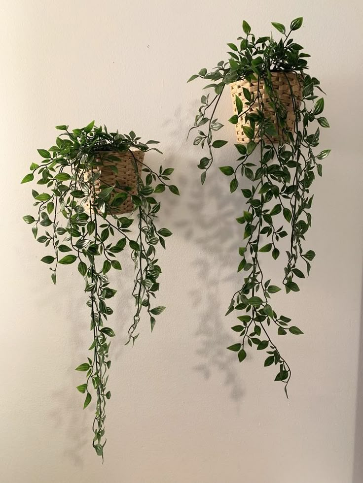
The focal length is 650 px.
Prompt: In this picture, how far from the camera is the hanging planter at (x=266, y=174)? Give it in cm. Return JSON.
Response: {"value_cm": 111}

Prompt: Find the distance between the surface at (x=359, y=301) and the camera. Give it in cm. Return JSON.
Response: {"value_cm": 124}

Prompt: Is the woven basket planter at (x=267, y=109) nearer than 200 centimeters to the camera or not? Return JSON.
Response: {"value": true}

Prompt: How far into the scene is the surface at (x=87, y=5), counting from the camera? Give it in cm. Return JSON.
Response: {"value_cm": 123}

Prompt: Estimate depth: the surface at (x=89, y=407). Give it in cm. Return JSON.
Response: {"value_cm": 130}

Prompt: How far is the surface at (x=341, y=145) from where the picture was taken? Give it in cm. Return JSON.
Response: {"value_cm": 121}

